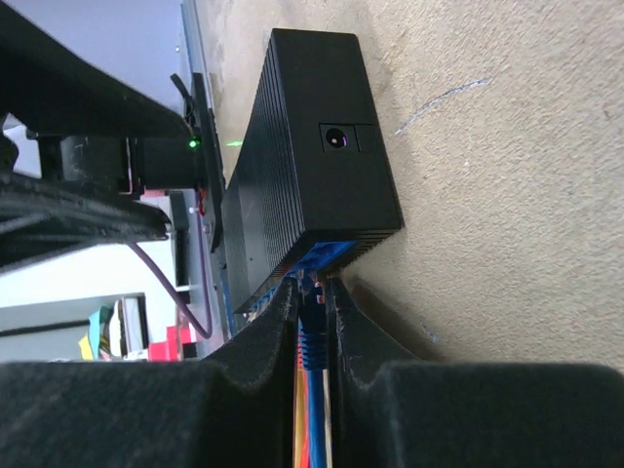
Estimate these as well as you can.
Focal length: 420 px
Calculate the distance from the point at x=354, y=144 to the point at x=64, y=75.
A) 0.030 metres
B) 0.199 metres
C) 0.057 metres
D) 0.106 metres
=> D
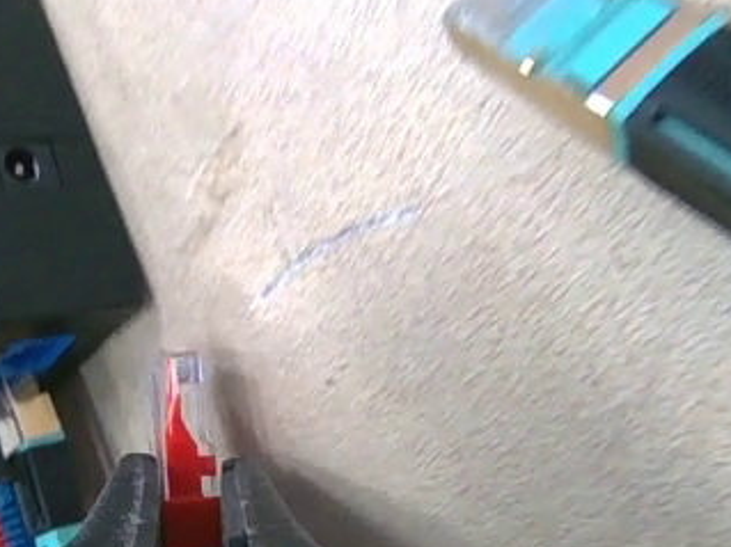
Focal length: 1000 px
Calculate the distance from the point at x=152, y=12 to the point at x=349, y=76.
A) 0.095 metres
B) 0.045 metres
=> B
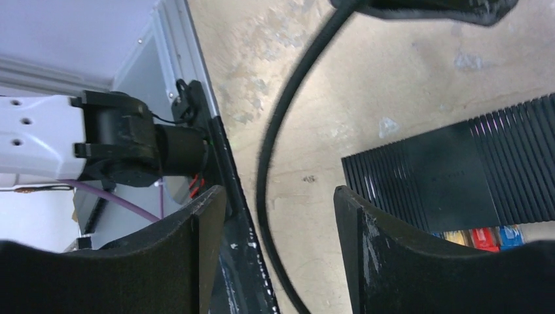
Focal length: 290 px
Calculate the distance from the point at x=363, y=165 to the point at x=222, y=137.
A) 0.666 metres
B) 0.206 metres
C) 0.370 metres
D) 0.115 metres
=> B
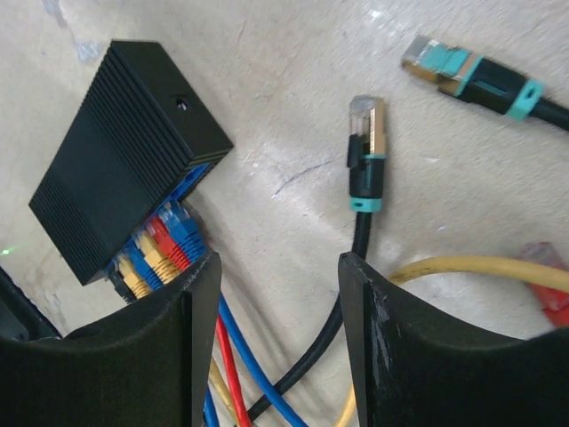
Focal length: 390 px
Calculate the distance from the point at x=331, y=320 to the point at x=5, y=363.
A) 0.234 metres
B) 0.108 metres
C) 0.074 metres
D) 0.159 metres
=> D
